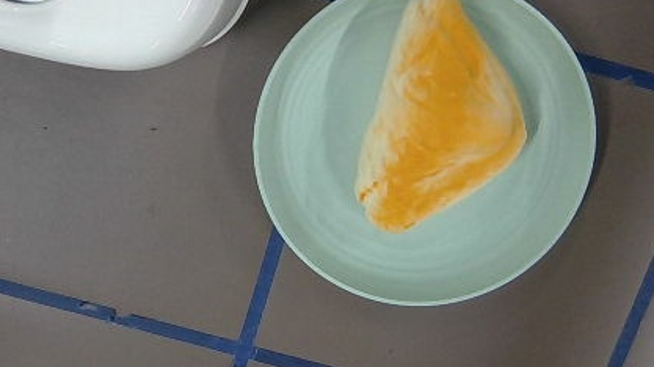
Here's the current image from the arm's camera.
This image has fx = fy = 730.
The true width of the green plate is 19.9 cm.
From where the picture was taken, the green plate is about 45.0 cm away.
